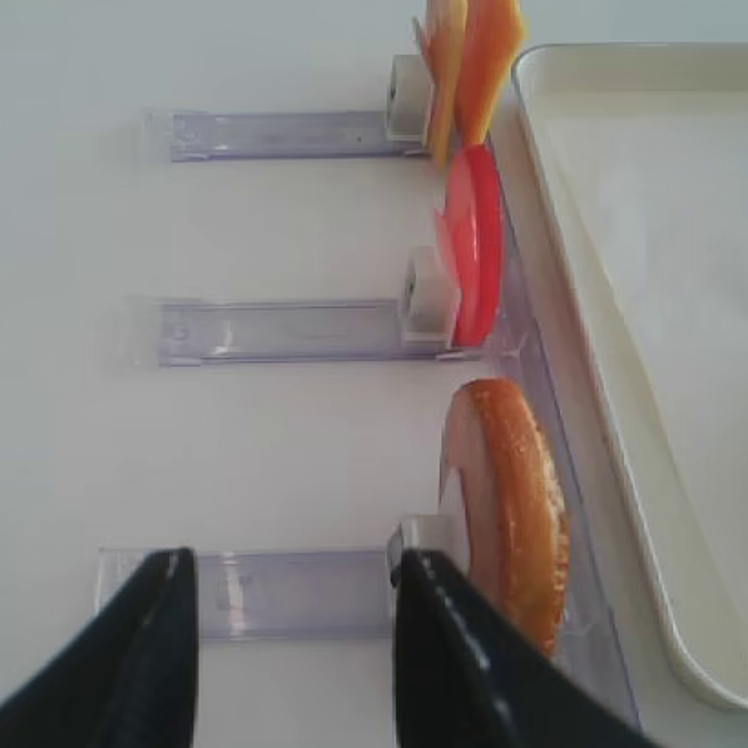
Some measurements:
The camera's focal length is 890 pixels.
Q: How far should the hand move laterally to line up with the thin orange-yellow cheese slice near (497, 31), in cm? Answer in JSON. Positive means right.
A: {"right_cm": 9.6}
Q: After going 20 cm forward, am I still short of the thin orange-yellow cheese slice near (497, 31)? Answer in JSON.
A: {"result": true}
